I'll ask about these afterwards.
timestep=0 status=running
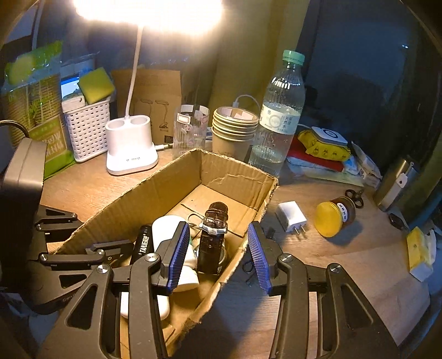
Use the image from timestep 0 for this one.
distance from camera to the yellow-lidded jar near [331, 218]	0.207m
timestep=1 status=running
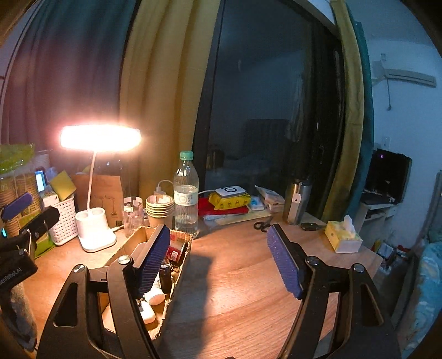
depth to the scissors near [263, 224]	0.543m
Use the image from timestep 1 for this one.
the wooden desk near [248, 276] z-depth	0.326m
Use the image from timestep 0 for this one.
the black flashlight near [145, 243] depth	0.161m
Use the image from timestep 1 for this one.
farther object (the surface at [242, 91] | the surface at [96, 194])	The surface at [242, 91]
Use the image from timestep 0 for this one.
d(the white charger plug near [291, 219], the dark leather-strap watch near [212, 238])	0.136m
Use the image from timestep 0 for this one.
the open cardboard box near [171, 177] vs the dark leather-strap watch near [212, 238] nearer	The dark leather-strap watch
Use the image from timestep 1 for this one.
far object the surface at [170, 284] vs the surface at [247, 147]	The surface at [247, 147]
